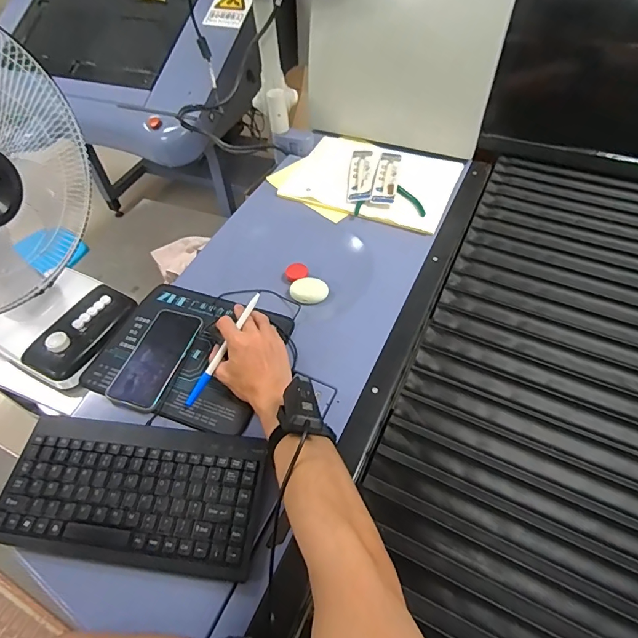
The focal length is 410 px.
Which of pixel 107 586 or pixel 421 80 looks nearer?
pixel 107 586

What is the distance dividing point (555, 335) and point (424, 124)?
20.38 inches

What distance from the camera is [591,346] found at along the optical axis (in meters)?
0.59

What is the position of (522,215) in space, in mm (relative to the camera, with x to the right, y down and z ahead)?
(365, -185, 761)

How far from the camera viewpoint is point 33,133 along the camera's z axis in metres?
0.74

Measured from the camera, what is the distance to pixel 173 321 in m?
0.60

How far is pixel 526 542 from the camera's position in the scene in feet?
1.43

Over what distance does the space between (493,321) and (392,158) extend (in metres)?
0.43

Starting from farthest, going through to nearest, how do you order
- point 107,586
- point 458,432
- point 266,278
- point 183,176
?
1. point 183,176
2. point 266,278
3. point 458,432
4. point 107,586

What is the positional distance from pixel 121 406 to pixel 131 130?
118.5 cm

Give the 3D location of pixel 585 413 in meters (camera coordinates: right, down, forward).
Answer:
(0.332, 0.119, 0.521)

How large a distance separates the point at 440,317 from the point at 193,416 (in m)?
0.38

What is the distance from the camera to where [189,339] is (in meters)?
0.58

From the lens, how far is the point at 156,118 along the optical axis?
1.31m

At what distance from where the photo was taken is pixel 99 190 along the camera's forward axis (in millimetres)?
2062

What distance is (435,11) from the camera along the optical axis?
0.76 meters

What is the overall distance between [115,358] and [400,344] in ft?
1.35

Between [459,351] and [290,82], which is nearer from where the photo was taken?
[459,351]

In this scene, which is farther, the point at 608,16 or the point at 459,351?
the point at 608,16

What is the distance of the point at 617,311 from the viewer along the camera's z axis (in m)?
0.62

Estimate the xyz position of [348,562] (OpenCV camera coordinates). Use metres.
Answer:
(0.020, 0.166, 0.271)

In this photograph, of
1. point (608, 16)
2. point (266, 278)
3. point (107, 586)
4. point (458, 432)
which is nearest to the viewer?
point (107, 586)

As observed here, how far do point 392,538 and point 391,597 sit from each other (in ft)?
0.65
